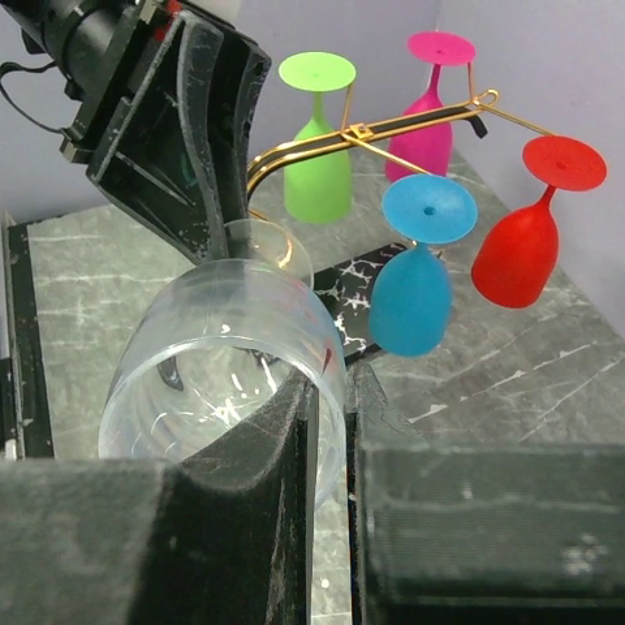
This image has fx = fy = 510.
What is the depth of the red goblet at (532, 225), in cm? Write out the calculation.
True span ~ 18.0 cm
Edges: (494, 302), (576, 139)
Apparent span = sqrt((576 - 494)**2 + (302 - 139)**2) = 182 px
Distance = focal length * true span / apparent span = 510 * 18.0 / 182 = 50.4 cm
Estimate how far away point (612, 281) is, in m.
0.679
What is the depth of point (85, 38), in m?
0.259
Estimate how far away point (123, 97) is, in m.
0.250
